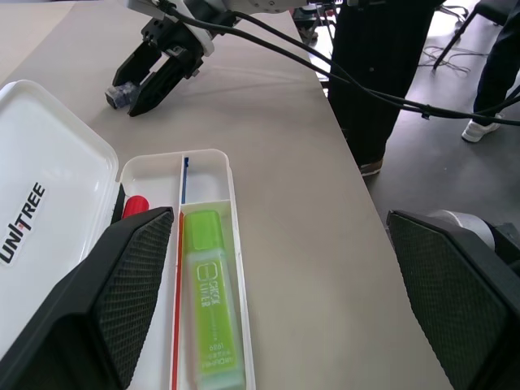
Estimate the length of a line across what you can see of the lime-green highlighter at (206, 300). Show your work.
Physical size ≈ 2.4 cm
Edges: (190, 302), (232, 299)
Apparent size = √((232 - 190)² + (302 - 299)²) = 42 px
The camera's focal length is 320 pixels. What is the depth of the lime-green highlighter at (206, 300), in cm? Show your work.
Distance = focal length × physical size / apparent size = 320 × 2.4 / 42 = 18.3 cm
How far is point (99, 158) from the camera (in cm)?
23.4
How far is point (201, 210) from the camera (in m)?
0.235
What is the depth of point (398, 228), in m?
0.097
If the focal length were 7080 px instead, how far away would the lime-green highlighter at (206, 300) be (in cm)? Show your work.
Distance = focal length × physical size / apparent size = 7080 × 2.4 / 42 = 404.6 cm
